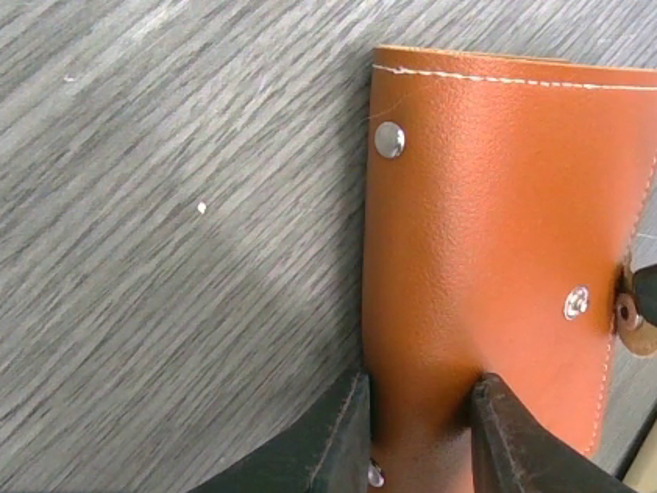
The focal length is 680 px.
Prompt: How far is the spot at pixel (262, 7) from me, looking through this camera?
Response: 0.120 m

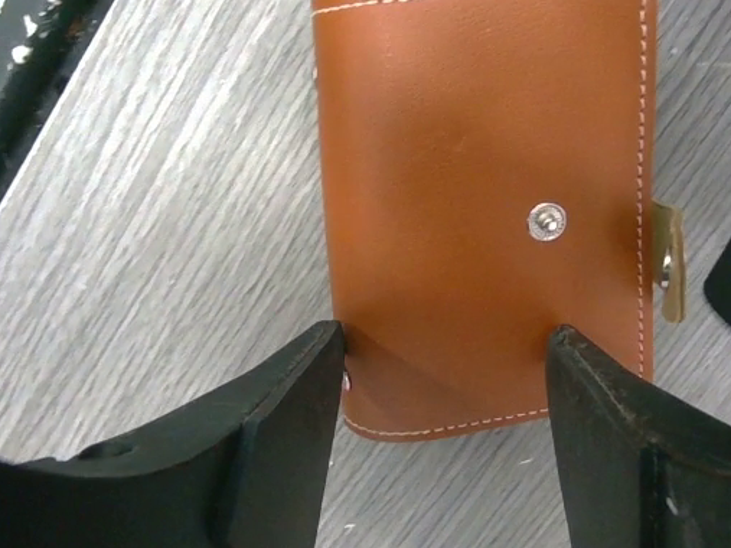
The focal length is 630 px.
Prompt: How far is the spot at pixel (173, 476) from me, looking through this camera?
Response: 0.064 m

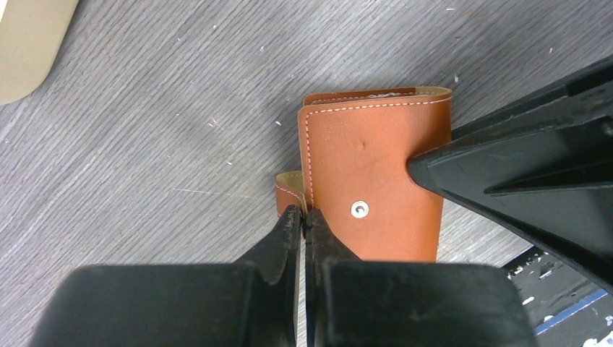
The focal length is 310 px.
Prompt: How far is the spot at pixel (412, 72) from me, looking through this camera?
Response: 0.157 m

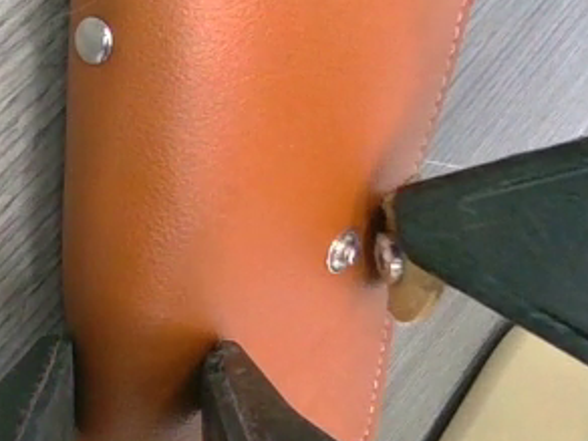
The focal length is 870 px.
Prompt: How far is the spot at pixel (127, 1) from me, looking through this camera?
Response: 0.117 m

